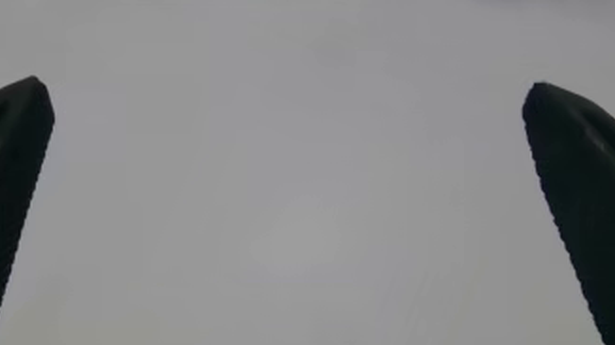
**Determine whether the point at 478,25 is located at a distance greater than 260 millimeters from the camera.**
Yes.

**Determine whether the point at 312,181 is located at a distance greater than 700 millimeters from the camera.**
No.

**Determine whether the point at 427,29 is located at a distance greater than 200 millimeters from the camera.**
Yes.

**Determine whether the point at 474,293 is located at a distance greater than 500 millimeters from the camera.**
No.

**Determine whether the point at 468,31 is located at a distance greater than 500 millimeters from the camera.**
No.

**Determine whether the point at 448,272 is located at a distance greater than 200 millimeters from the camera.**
Yes.

